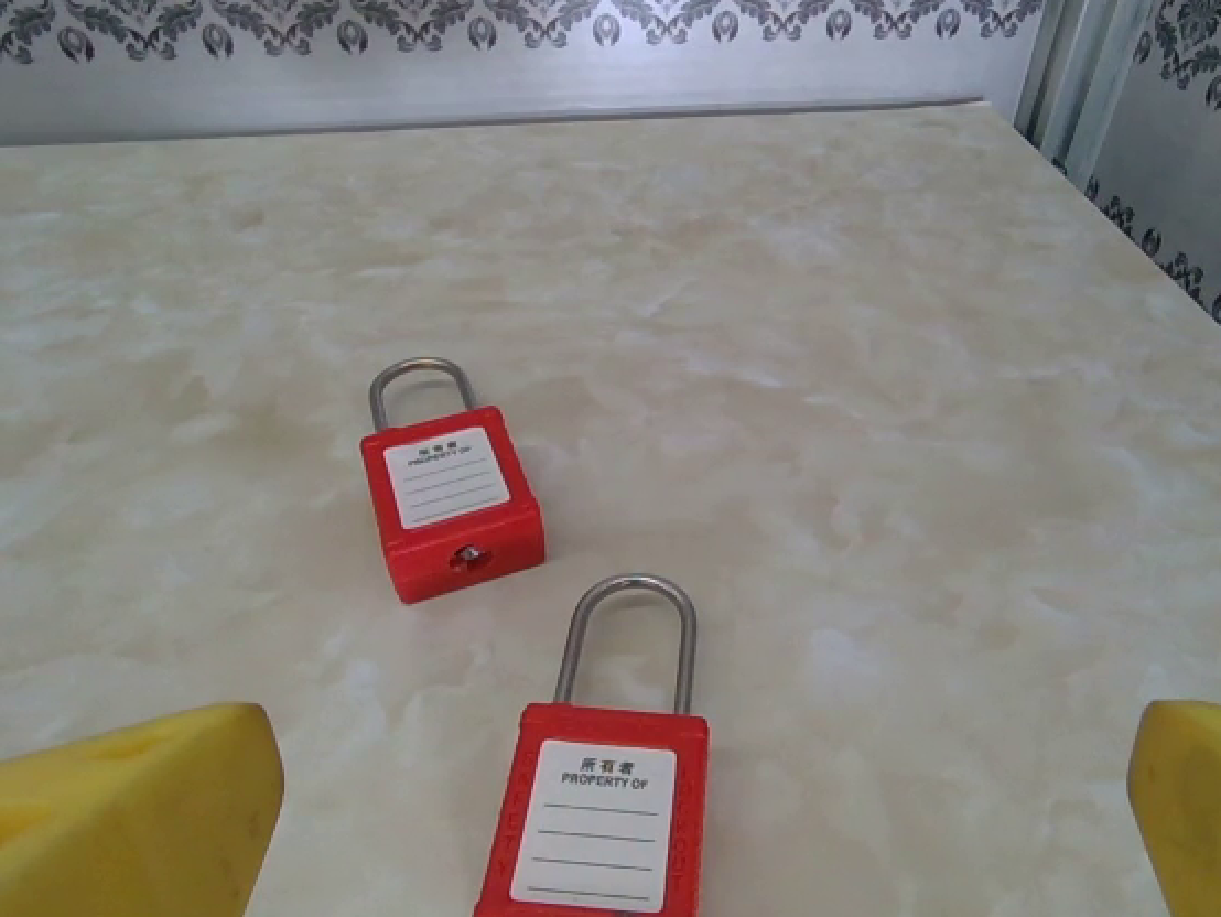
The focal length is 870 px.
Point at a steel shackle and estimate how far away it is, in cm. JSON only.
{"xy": [618, 585], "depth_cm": 21.9}
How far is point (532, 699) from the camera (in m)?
0.201
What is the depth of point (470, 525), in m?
0.214
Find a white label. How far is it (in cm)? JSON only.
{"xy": [593, 851], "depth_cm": 15.7}
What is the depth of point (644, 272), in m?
0.338
